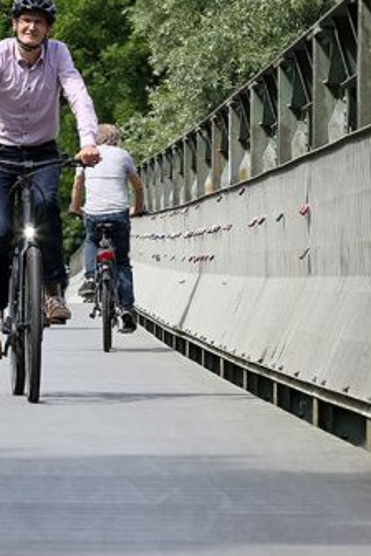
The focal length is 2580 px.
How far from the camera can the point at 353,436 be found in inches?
477

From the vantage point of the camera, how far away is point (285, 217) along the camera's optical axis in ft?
50.9

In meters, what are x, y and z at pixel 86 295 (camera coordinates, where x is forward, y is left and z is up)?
(23.62, 0.90, -0.16)

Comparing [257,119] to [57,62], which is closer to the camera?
[57,62]

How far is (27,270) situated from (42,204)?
1.38 ft

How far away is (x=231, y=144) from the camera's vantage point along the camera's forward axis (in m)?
21.8

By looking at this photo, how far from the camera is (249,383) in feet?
54.5

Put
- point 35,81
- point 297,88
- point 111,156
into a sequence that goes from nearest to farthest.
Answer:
point 35,81 → point 297,88 → point 111,156

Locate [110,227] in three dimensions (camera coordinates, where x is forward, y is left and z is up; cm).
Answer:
(2235, 65, 44)

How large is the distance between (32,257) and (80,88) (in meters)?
1.10

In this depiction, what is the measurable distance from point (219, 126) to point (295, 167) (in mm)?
8411

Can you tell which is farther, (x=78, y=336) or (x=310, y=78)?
(x=78, y=336)

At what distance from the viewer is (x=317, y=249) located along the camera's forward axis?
13.9 m

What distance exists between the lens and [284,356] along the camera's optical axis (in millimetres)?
14155

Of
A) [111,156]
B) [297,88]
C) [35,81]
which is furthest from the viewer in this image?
[111,156]

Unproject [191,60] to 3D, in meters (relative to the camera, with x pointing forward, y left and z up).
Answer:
(65.14, -0.15, 5.50)

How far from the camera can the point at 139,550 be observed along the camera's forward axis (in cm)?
755

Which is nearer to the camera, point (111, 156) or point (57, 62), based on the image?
point (57, 62)

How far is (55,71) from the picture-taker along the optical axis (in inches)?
566

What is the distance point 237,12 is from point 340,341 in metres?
52.9

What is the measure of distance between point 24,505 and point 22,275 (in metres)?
5.28

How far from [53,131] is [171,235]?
12621 mm

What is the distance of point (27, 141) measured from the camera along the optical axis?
14.3m
